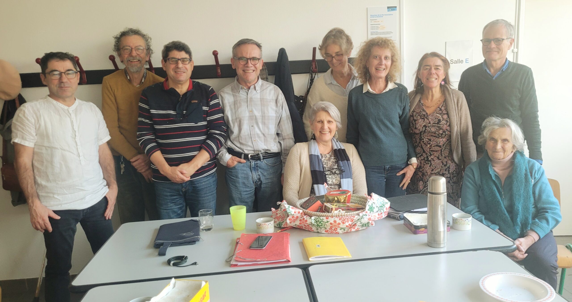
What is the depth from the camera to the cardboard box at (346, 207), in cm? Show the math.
Opposite edges: (323, 207), (364, 208)
True span parallel to the image plane ≈ 18.8 cm
Span in the image = √((364 - 323)² + (208 - 207)²) = 41 px
Focal length ≈ 370 px
Distance from the camera = focal length × true span / span in the image = 370 × 18.8 / 41 = 169.7 cm
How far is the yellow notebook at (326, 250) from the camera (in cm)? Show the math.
Opposite edges: (305, 250), (346, 246)
True span parallel to the image plane ≈ 16.0 cm
Span in the image = √((346 - 305)² + (250 - 246)²) = 41 px
Distance from the camera = focal length × true span / span in the image = 370 × 16.0 / 41 = 144.4 cm
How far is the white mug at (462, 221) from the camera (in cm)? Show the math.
Opposite edges: (452, 221), (471, 221)
True span parallel to the image plane ≈ 8.5 cm
Span in the image = 471 - 452 = 19 px
Distance from the camera = focal length × true span / span in the image = 370 × 8.5 / 19 = 165.5 cm
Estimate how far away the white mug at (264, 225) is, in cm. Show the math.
Opposite edges: (256, 225), (273, 225)
True span parallel to the image plane ≈ 8.0 cm
Span in the image = 273 - 256 = 17 px
Distance from the camera = focal length × true span / span in the image = 370 × 8.0 / 17 = 174.1 cm
